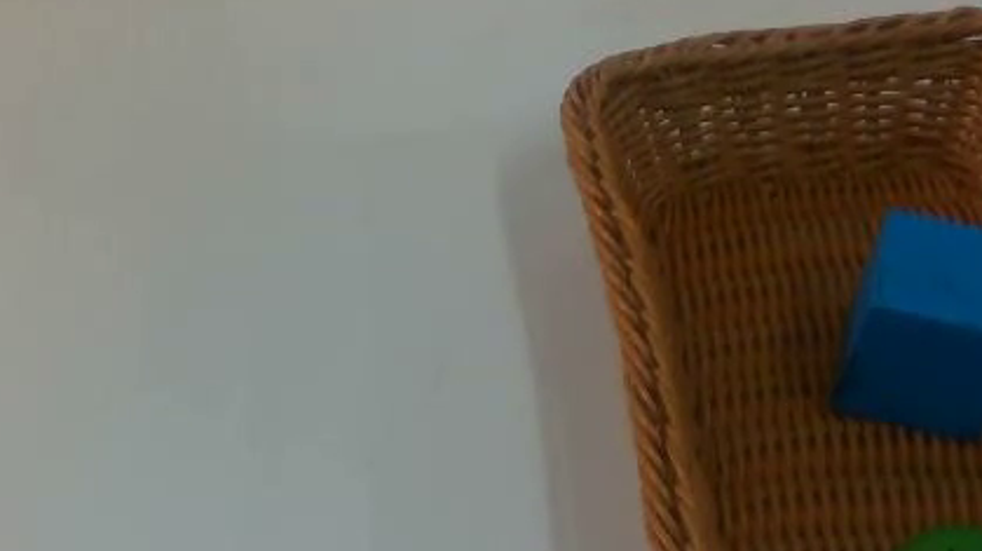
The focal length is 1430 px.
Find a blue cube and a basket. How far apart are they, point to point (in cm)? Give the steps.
Blue cube: at (938, 327), depth ~ 45.9 cm
Basket: at (617, 296), depth ~ 48.3 cm
Gap in the image plane ~ 9.7 cm
Depth gap = 48.3 - 45.9 = 2.4 cm
Distance = sqrt(gap in the image plane**2 + depth gap**2) = sqrt(9.7**2 + 2.4**2) = 10.0 cm
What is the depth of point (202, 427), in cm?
53.1
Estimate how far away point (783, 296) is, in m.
0.54
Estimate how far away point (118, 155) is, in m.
0.64
